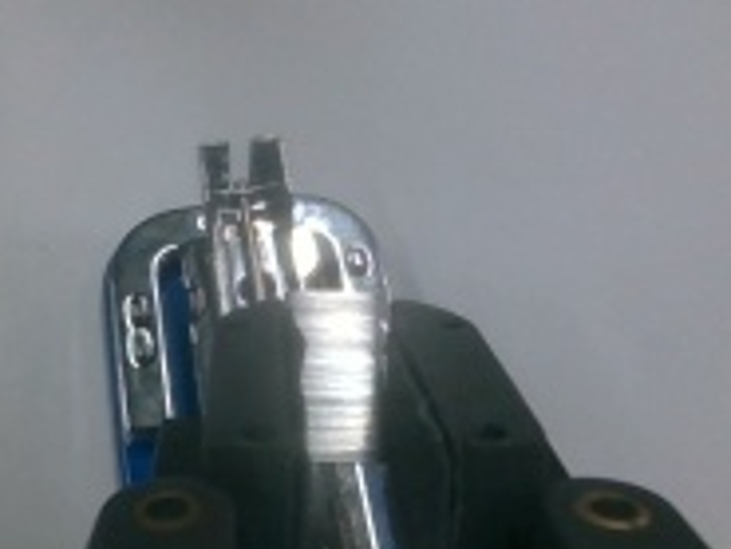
Operator: Find the depth of pixel (472, 80). Give it in inches. Round it.
Robot: 9 inches
Operator: Depth to pixel (677, 286), please. Give it in inches. Round it.
Robot: 8 inches
Operator: I need to know which of pixel (440, 156) and pixel (243, 191) is farther from the camera.
Robot: pixel (440, 156)
Operator: From where the camera stands, is pixel (531, 325) or pixel (337, 381) closer?
Robot: pixel (337, 381)
Operator: I need to know: is pixel (476, 1) over 20 inches from the camera? (yes/no)
Robot: no
